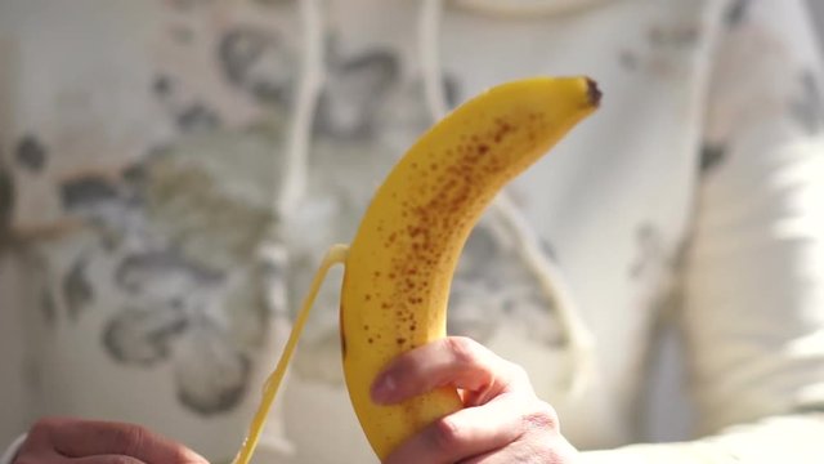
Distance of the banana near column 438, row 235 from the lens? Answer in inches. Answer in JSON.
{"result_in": 25.9}

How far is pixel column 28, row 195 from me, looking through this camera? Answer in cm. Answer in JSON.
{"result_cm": 93.9}

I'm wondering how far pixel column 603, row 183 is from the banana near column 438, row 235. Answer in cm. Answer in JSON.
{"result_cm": 33.9}

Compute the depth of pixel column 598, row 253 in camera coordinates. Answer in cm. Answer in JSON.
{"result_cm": 96.7}

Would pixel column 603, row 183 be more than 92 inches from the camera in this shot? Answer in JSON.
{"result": false}

